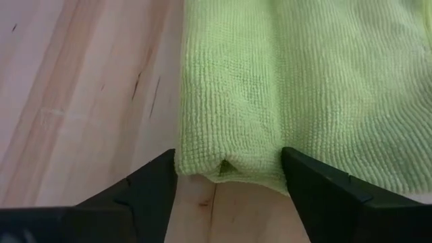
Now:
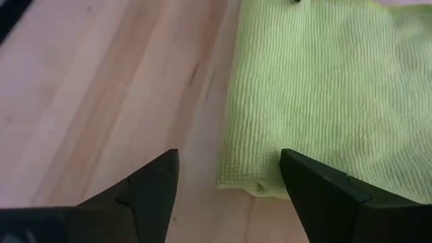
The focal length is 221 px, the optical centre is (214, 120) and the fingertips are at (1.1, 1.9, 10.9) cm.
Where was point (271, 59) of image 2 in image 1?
[224, 26]
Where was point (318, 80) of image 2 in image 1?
[274, 48]
